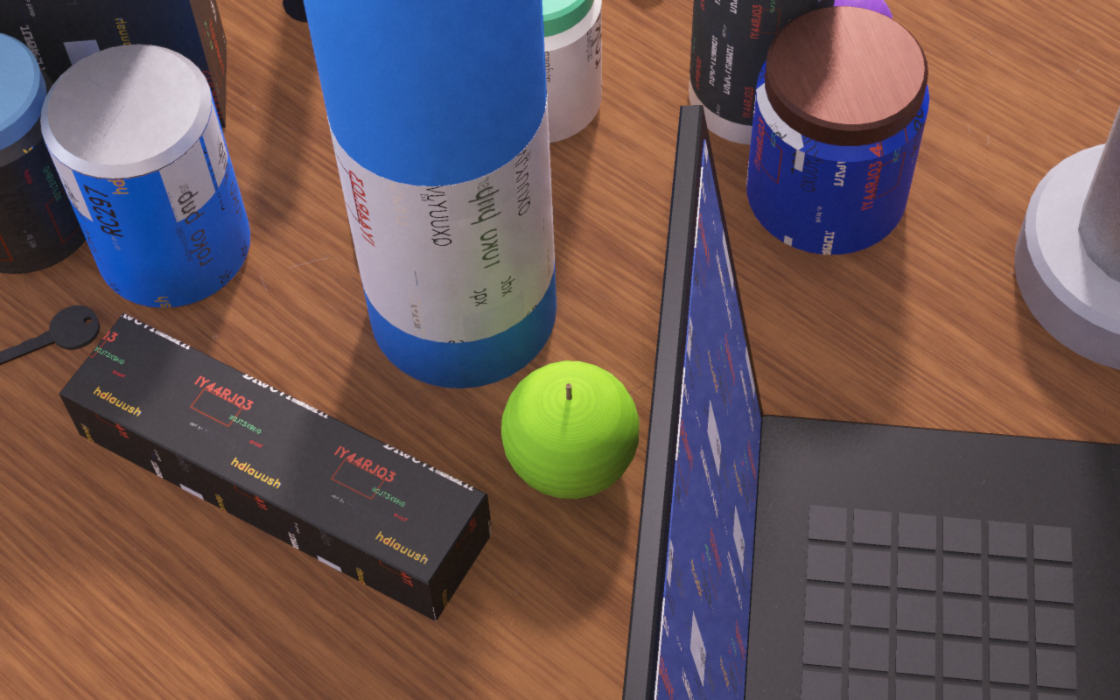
[INFO] the jar at 836,129 z distance from camera (inches): 31.4
[INFO] the box at 280,465 depth from viewpoint (inches): 30.9
[INFO] the point at 793,354 camera depth (inches): 33.5
[INFO] camera range to the key at 59,333 (inches): 34.0
[INFO] depth at the can at 148,174 (inches): 30.8
[INFO] the point at 527,227 range from camera (inches): 30.2
